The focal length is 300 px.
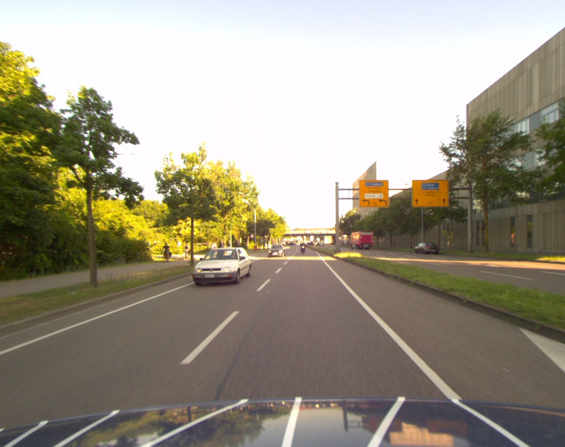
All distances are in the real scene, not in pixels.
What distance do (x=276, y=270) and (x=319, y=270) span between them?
8.62ft

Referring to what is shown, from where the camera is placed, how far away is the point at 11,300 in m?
9.32

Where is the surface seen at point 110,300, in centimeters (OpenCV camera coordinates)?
(-497, 225, 902)

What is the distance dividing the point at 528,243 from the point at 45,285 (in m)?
41.9

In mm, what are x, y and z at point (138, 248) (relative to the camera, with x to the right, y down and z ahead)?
(-13037, 2331, 28537)

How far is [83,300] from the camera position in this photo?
8.81m

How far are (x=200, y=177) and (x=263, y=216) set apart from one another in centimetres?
3704

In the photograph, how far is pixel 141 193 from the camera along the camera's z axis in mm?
12605

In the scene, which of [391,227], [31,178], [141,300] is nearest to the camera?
[141,300]

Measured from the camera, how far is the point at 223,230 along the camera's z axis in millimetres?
28640

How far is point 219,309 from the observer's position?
25.4 ft

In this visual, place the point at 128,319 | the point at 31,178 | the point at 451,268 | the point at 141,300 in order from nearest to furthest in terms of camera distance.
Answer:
the point at 128,319
the point at 141,300
the point at 31,178
the point at 451,268

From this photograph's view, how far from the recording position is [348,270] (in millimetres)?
16612

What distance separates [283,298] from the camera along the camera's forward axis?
29.1ft

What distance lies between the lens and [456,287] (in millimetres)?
8334

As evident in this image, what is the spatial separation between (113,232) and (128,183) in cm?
1901

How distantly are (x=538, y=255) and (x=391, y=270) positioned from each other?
2266 cm

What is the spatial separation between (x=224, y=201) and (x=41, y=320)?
2297 centimetres

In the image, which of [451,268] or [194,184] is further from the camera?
[194,184]

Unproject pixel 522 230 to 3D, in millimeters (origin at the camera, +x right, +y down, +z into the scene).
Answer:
(27561, 773, 33304)

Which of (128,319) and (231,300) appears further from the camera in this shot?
(231,300)

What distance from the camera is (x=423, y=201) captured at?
107 feet

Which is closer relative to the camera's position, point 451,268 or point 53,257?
point 451,268
